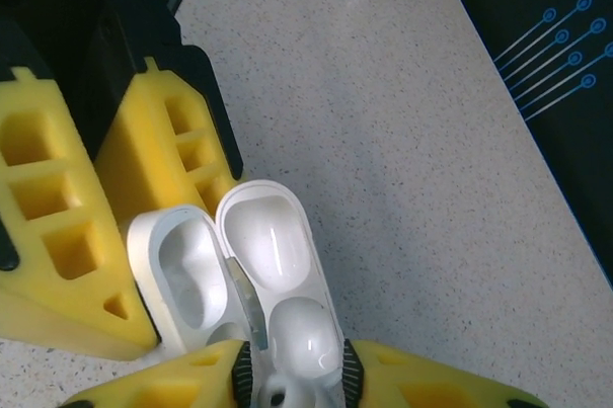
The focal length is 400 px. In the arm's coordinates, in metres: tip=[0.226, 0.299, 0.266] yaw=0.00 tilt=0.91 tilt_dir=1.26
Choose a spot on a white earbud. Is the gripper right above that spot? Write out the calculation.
White earbud: at (296, 405)
Spot straight below the gripper: (285, 360)
Offset right in the image ≈ -0.001 m
Offset up in the image ≈ -0.010 m
Image right, in the arm's axes = (cos(yaw), sin(yaw)) = (cos(0.00), sin(0.00)) = (1.000, 0.000)
Image up, in the arm's axes = (-sin(yaw), cos(yaw)) = (0.000, 1.000)
Move = offset right × image right + offset up × image up = -0.001 × (1.000, 0.000) + (-0.010) × (0.000, 1.000) = (-0.001, -0.010) m
Target = tip + move = (0.226, 0.299) + (-0.001, -0.010) = (0.225, 0.289) m
Length of the move = √((-0.001)² + (-0.010)²) = 0.010 m
Lined up (within 0.02 m)? 0.010 < 0.02, so yes
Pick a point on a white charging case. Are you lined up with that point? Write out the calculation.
White charging case: at (181, 250)
Spot straight below the gripper: (285, 360)
Offset right in the image ≈ -0.028 m
Offset up in the image ≈ 0.024 m
Image right, in the arm's axes = (cos(yaw), sin(yaw)) = (cos(0.00), sin(0.00)) = (1.000, 0.000)
Image up, in the arm's axes = (-sin(yaw), cos(yaw)) = (0.000, 1.000)
Move = offset right × image right + offset up × image up = -0.028 × (1.000, 0.000) + 0.024 × (0.000, 1.000) = (-0.028, 0.024) m
Target = tip + move = (0.226, 0.299) + (-0.028, 0.024) = (0.198, 0.323) m
Length of the move = √((-0.028)² + 0.024²) = 0.037 m
Lined up (within 0.02 m)? 0.037 ≥ 0.02, so no
